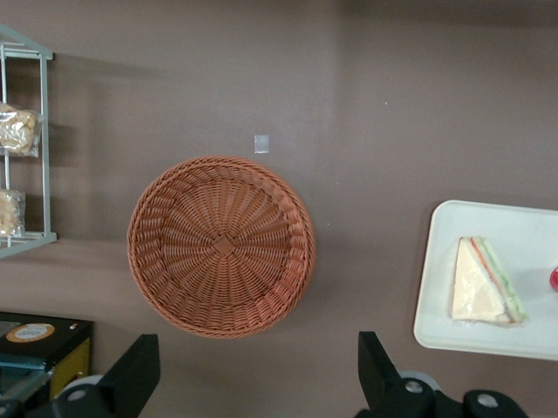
Query: Is distance camera to the spot at (407, 374) smaller than 100 centimeters? Return a boolean.
Result: True
Query: Distance of the spot at (407, 374) relative to the spot at (308, 83)?
Result: Approx. 54.2 centimeters
Query: How far is the spot at (273, 35) away from the spot at (425, 124)?
Result: Approx. 29.1 centimeters
Query: Tell me the distance from the camera to the spot at (273, 35).
Result: Approx. 54.6 centimeters
